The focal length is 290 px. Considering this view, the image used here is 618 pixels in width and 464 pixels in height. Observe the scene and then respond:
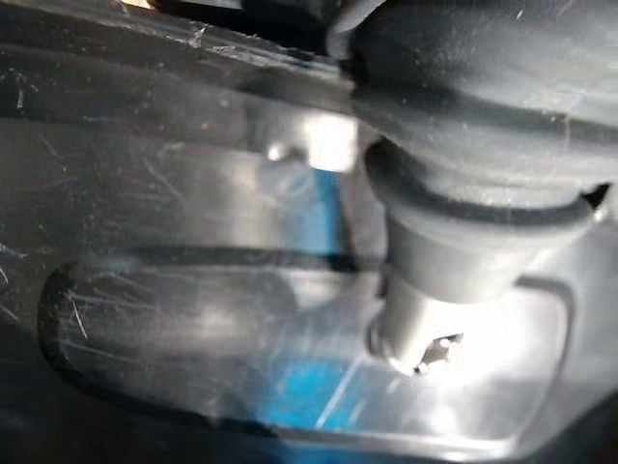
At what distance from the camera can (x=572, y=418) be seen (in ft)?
0.52

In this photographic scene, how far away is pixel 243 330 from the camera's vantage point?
0.411 feet

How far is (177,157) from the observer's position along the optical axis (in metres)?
0.10

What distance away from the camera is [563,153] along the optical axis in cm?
6.2

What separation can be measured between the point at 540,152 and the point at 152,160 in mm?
112

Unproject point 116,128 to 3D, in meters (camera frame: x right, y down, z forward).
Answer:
(-0.067, -0.038, 0.098)

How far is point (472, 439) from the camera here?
0.16 metres

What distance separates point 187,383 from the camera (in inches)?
5.16

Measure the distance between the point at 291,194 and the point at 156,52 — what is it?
0.192ft

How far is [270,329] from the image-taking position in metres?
0.13

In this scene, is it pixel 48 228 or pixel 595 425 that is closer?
pixel 48 228

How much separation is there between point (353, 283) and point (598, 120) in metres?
0.09

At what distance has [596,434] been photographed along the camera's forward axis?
0.515ft

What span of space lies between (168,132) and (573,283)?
0.18 m

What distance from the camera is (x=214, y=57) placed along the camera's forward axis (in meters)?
0.09

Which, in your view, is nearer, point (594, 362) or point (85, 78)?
point (85, 78)

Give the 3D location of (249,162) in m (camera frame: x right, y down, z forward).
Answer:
(-0.024, -0.028, 0.105)

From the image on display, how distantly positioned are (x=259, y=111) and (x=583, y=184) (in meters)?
0.09

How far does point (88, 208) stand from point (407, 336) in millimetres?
125

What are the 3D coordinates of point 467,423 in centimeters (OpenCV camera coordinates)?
(7.9, 9.6, 15.5)

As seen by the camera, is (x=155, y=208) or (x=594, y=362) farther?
(x=594, y=362)
